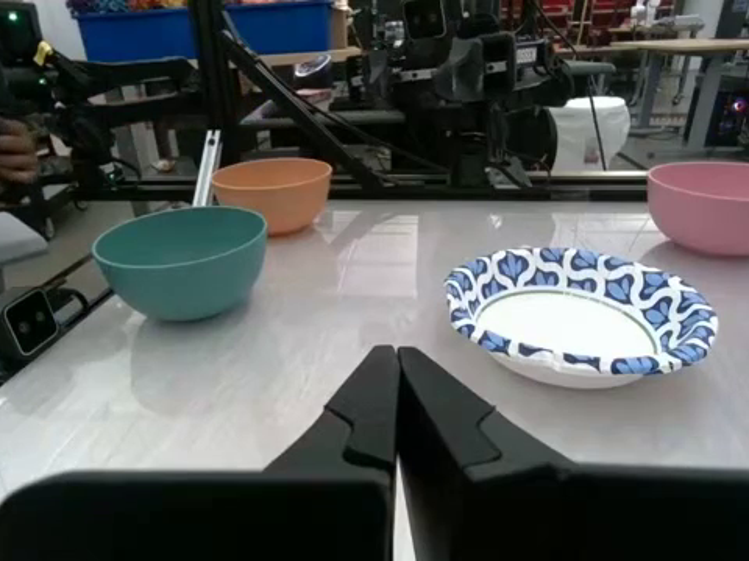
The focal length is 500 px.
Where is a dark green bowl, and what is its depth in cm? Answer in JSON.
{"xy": [161, 250], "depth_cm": 52.0}
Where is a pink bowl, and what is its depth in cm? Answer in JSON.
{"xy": [731, 209], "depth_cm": 46.8}
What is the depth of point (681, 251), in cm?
55.1
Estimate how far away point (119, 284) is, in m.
0.41
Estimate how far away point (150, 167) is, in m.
1.03
